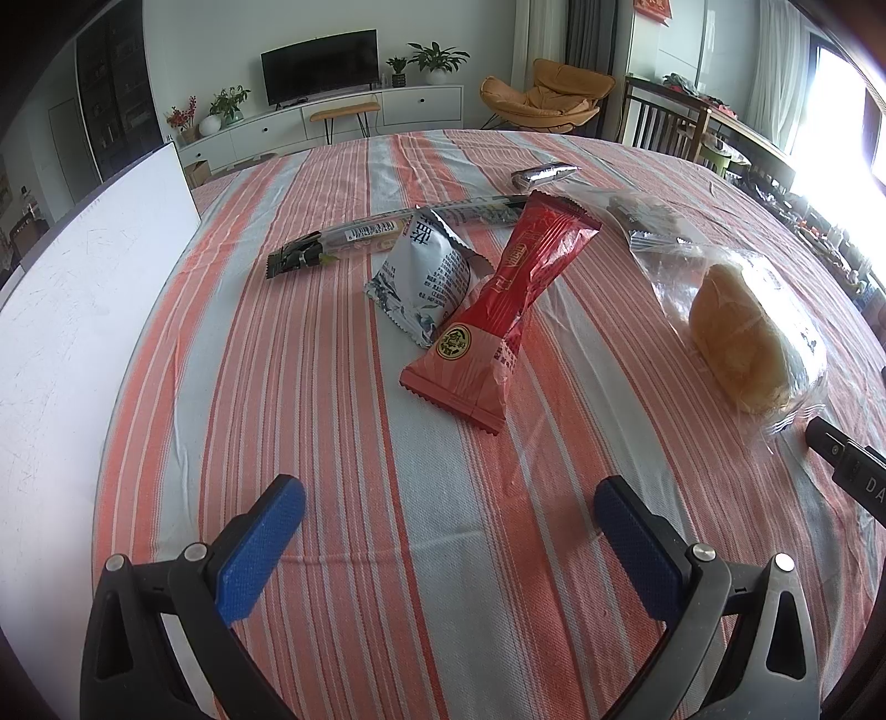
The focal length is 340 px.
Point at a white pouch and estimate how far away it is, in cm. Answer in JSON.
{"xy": [421, 277], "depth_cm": 14.1}
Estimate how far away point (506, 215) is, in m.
0.216
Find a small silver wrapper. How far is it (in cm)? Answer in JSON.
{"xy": [543, 175], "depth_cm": 26.3}
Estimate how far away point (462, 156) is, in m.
0.321
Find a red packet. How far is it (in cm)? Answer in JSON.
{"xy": [499, 316], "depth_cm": 13.0}
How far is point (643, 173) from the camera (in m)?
0.355
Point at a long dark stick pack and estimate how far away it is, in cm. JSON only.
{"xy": [388, 227], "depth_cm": 19.8}
